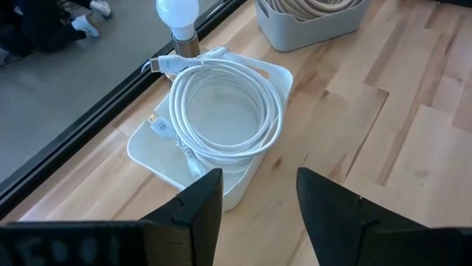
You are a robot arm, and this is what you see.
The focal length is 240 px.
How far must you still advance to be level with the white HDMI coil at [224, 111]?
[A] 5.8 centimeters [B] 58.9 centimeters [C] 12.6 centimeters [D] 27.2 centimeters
D
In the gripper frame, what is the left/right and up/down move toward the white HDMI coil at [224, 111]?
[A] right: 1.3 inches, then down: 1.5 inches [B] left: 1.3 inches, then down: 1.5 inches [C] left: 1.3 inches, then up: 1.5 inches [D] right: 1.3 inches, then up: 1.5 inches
B
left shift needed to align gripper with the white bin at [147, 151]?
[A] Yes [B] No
A
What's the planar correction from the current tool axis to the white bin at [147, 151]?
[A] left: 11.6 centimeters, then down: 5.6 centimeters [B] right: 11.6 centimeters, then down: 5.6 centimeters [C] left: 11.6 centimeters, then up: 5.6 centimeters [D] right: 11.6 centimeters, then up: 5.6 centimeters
A
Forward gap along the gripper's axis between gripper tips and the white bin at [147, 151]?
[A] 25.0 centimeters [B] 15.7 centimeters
B
